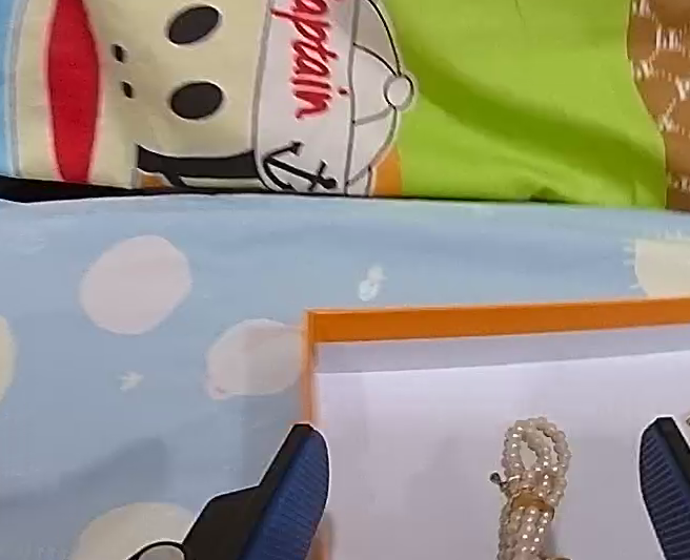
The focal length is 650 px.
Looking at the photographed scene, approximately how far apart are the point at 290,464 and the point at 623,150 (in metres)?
0.270

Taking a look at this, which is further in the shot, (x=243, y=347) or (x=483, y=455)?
(x=243, y=347)

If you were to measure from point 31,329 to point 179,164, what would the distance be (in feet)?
0.380

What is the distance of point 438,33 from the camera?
1.006ft

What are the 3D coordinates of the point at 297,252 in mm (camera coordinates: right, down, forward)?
(-20, -11, 265)

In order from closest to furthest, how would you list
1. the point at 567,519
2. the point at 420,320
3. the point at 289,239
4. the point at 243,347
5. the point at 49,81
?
the point at 567,519
the point at 420,320
the point at 243,347
the point at 289,239
the point at 49,81

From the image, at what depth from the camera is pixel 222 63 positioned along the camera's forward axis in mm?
293

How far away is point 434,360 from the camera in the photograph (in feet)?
0.725

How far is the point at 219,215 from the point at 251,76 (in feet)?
0.235

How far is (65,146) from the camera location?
314 millimetres

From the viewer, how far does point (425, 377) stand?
22.2 cm

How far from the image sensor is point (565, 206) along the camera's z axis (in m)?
0.312

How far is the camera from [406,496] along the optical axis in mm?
191

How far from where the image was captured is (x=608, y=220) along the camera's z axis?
0.295 meters

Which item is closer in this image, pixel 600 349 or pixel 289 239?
pixel 600 349

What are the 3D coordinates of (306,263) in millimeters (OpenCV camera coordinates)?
(-16, -7, 261)

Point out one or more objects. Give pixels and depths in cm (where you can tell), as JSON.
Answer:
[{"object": "dotted blue cushion", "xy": [7, 379], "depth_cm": 21.7}, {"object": "pearl bracelet", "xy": [530, 526]}]

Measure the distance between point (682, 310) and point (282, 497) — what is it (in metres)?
0.180
